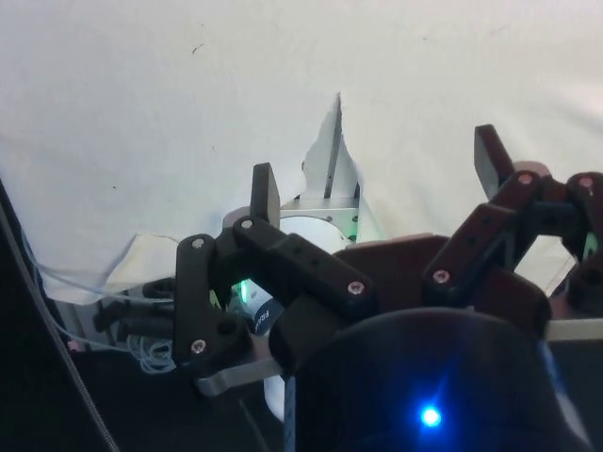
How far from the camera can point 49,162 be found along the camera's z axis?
0.65 meters

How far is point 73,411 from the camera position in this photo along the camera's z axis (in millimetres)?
963

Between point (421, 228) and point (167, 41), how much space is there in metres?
0.43

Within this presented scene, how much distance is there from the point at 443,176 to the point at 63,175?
46.1cm

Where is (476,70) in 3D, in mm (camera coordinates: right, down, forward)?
(185, -178, 618)

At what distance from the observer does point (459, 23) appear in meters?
0.57

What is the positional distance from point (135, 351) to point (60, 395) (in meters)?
0.16

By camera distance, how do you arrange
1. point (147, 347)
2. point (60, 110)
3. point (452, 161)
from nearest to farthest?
point (60, 110) < point (452, 161) < point (147, 347)

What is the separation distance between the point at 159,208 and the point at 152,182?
1.82 inches

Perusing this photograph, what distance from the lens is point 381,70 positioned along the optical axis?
60.3 cm

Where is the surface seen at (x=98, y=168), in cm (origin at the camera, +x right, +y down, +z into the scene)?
(-23.5, -7.8, 66.1)

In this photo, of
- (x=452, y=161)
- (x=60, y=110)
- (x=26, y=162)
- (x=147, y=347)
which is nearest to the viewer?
(x=60, y=110)

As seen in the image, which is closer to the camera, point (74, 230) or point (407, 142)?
point (407, 142)

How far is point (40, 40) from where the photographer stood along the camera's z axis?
0.54 meters

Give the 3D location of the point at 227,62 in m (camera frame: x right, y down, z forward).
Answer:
(-0.076, -0.174, 0.576)

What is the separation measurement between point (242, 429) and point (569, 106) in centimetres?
71.4

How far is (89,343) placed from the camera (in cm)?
93.2

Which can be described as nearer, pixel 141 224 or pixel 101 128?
pixel 101 128

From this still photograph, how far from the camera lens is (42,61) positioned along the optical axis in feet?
1.82

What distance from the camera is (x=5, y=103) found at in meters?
0.58

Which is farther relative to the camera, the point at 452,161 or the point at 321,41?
the point at 452,161

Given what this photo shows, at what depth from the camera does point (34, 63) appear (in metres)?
0.56

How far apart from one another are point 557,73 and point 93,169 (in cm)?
52.9
